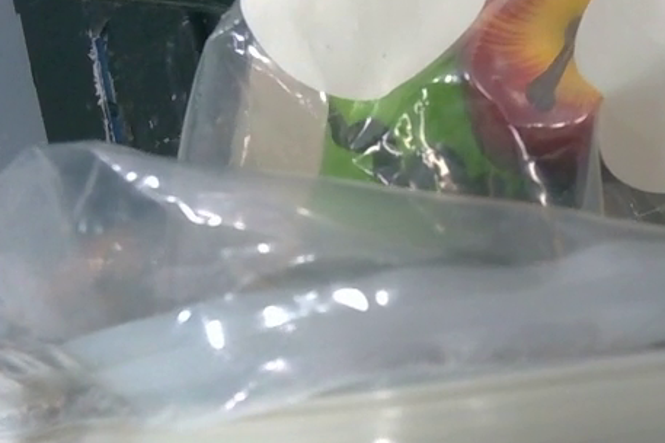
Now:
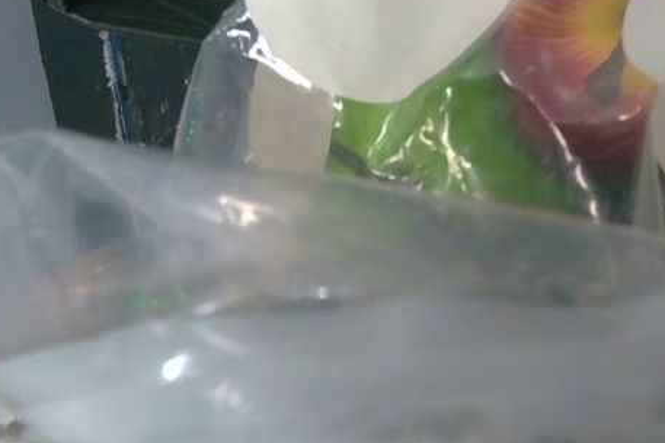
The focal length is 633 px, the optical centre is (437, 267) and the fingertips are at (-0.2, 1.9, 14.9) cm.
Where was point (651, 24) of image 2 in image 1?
[598, 40]
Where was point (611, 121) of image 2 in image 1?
[560, 125]
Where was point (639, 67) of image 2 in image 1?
[587, 80]
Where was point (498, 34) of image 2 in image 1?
[467, 44]
